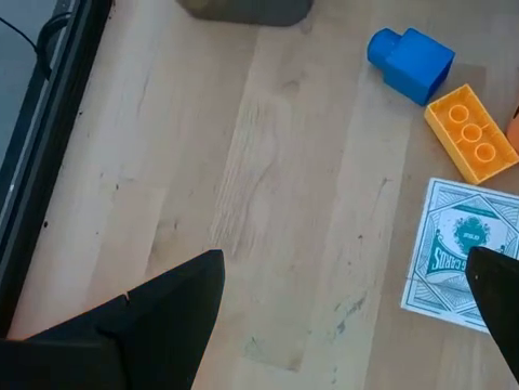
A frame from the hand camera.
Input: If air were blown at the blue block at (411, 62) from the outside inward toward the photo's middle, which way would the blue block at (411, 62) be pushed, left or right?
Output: left
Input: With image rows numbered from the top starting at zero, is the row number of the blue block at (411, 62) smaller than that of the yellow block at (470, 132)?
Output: yes
